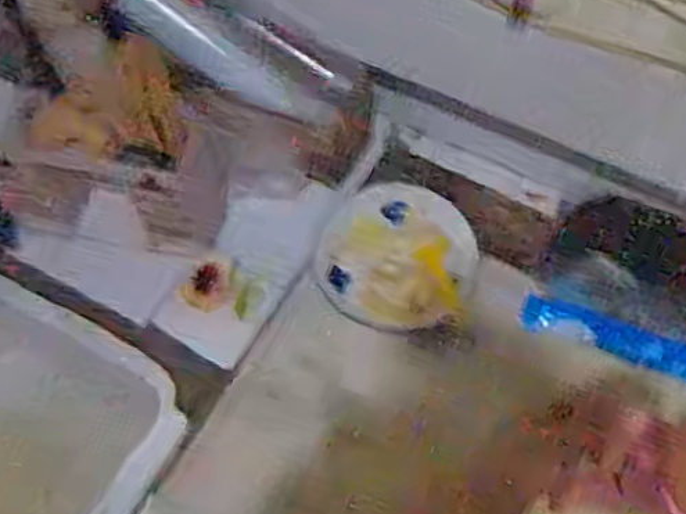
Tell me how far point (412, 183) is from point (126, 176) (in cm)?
32.4

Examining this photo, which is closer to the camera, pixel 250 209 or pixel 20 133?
pixel 20 133

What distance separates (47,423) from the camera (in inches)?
36.04

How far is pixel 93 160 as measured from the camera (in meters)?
0.874

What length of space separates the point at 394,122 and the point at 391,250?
0.152 m

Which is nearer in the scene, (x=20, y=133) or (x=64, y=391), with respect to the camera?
(x=20, y=133)

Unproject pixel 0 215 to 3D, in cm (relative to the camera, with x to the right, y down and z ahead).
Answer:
(-35.2, -4.2, 84.9)

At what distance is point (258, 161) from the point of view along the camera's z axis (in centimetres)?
94.4

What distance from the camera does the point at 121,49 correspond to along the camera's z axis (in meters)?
0.842

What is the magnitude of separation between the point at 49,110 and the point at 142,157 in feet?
0.357

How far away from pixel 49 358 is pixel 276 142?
13.94 inches

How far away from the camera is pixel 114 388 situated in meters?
0.941

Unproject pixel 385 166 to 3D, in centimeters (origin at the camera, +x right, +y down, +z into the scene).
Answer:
(5.3, -10.8, 95.4)

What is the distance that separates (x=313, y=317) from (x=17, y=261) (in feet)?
1.059

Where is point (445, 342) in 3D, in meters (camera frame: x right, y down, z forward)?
(0.116, 0.097, 0.884)

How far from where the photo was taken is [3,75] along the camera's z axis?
2.637ft

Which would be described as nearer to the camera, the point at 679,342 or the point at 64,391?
the point at 679,342

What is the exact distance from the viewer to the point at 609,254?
86.6 centimetres

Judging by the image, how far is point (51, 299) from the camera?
904 millimetres

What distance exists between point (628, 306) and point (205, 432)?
1.573 ft

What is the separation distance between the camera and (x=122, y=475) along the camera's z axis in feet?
2.970
